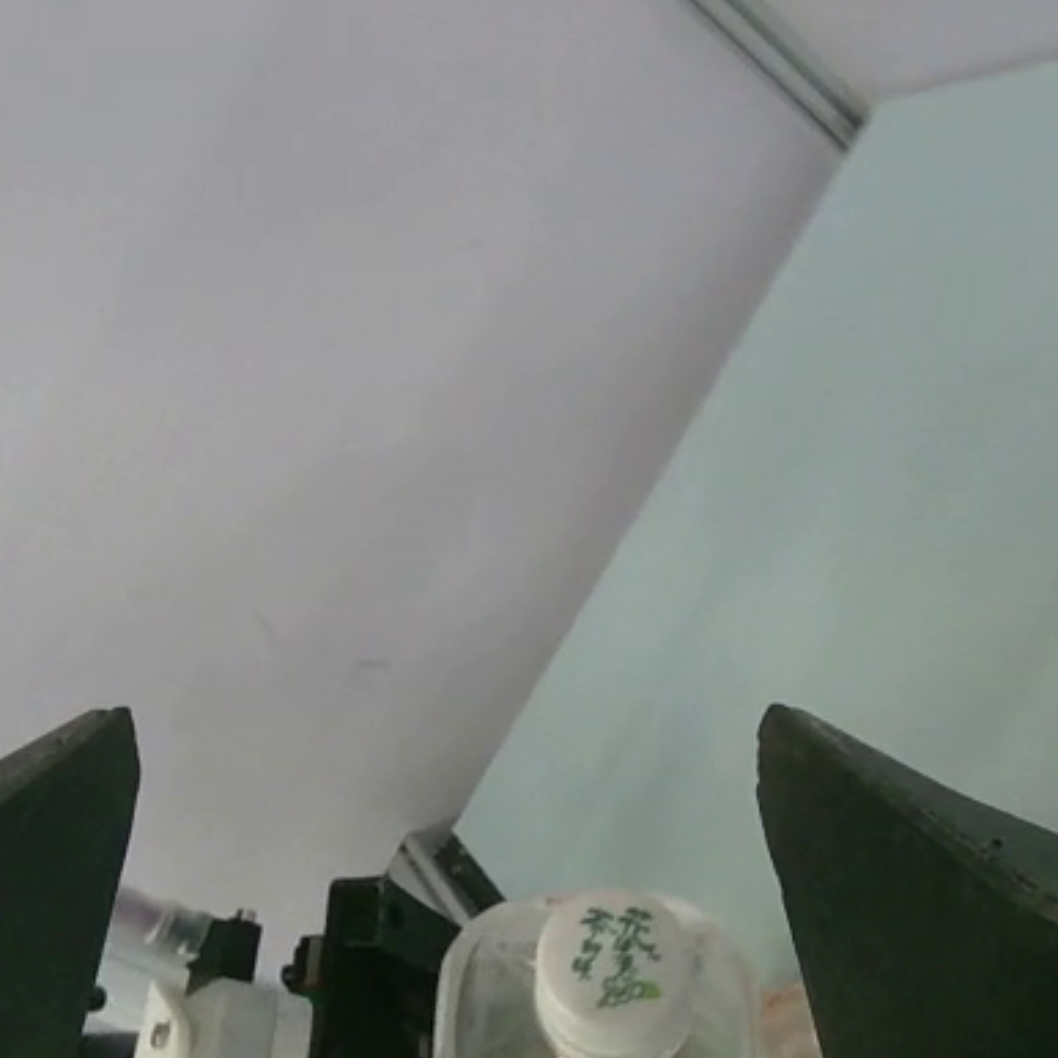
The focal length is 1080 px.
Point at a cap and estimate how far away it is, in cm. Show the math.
Pixel: (615, 966)
Endpoints: (535, 985), (694, 985)
Apparent size = 694 - 535 = 159 px
Real size ≈ 3.3 cm
Depth = focal length × real size / apparent size = 1080 × 3.3 / 159 = 22.4 cm
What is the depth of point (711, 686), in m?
0.729
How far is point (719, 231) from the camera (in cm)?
92.3
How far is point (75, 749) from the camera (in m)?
0.127
